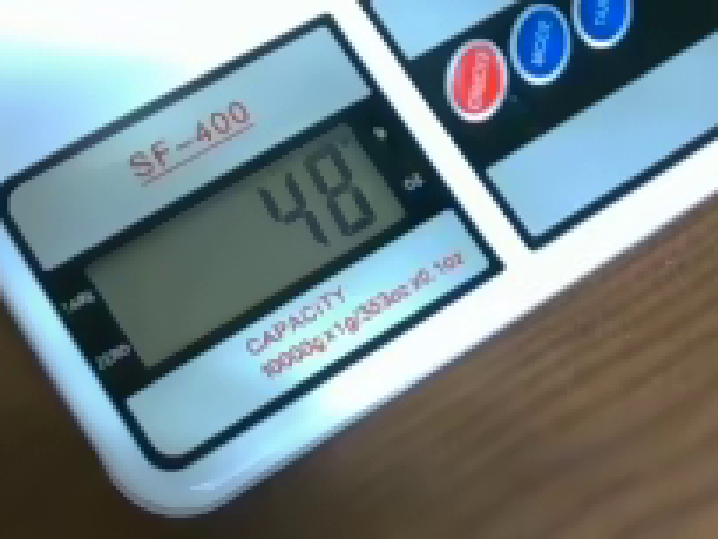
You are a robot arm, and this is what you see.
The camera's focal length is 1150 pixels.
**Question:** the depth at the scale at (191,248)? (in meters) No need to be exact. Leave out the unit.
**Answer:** 0.19

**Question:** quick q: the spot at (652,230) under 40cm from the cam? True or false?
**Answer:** True

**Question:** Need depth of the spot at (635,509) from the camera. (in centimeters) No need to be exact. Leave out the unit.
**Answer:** 20

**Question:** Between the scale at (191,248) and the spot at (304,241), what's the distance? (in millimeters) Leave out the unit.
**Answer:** 19

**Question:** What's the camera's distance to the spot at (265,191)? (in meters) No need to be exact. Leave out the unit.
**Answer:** 0.19

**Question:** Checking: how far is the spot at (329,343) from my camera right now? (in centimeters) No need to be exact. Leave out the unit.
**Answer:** 19

